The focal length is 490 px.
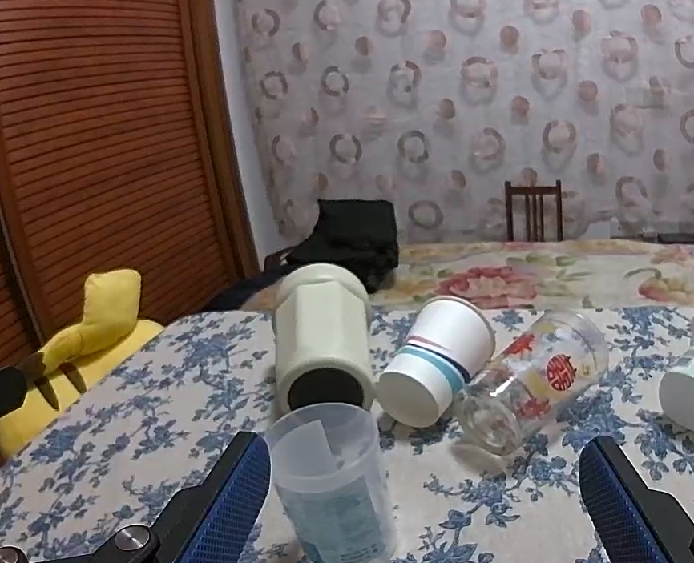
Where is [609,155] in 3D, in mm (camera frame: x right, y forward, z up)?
(1092, 1834, 554)

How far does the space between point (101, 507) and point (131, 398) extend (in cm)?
15.8

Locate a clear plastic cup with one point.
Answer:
(333, 488)

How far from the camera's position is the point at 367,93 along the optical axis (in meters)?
2.12

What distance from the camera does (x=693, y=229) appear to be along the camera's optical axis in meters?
1.75

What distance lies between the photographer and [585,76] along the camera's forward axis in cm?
176.1

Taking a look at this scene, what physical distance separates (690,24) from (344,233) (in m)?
1.68

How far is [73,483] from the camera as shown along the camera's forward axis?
33.5 centimetres

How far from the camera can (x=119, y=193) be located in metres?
1.09

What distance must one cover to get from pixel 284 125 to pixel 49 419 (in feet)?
6.32

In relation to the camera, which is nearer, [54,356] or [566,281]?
[54,356]

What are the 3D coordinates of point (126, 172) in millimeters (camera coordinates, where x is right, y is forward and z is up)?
(-549, 1111, 268)

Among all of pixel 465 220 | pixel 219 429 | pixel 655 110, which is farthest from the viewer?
pixel 465 220

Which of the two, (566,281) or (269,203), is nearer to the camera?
(566,281)

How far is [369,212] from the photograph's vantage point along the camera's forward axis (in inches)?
57.55

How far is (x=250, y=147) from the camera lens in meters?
2.38

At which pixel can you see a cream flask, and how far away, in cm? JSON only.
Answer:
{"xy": [321, 346], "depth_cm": 33.6}

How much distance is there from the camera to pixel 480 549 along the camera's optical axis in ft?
0.74

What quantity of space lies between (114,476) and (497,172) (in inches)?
79.07
